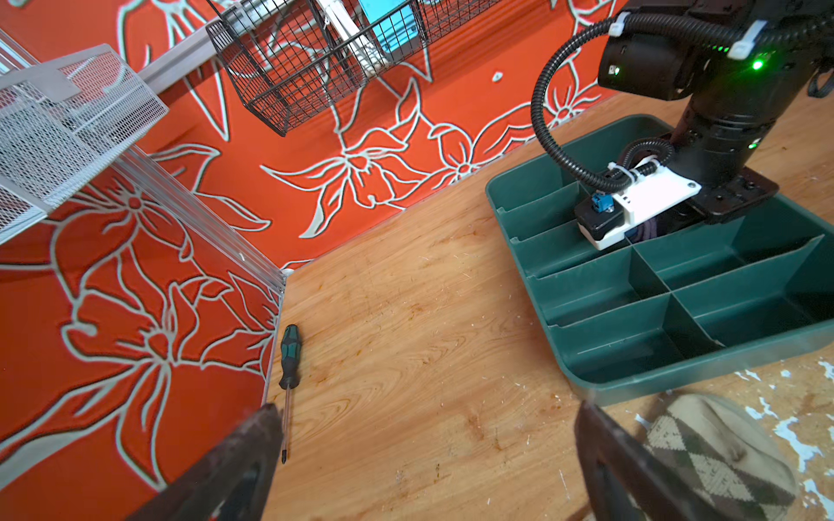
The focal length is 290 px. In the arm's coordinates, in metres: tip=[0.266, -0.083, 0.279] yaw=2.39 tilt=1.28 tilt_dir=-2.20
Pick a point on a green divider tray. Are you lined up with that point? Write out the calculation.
Green divider tray: pixel (702, 302)
Going straight down, the gripper lands at: (538, 512)
Error right in the picture ≈ 0.200 m
Error up in the picture ≈ 0.133 m
Picture right, in the arm's axes = (cos(yaw), sin(yaw)) = (cos(2.39), sin(2.39)) = (-0.731, 0.683)
Picture up, in the arm's axes = (-sin(yaw), cos(yaw)) = (-0.683, -0.731)
Move = error right × picture right + error up × picture up = 0.200 × (-0.731, 0.683) + 0.133 × (-0.683, -0.731) = (-0.237, 0.039) m
Target = tip + move = (0.266, -0.083) + (-0.237, 0.039) = (0.029, -0.044) m
Length of the move = √((-0.237)² + 0.039²) = 0.240 m
Lined up (within 0.02 m)? 0.240 ≥ 0.02, so no
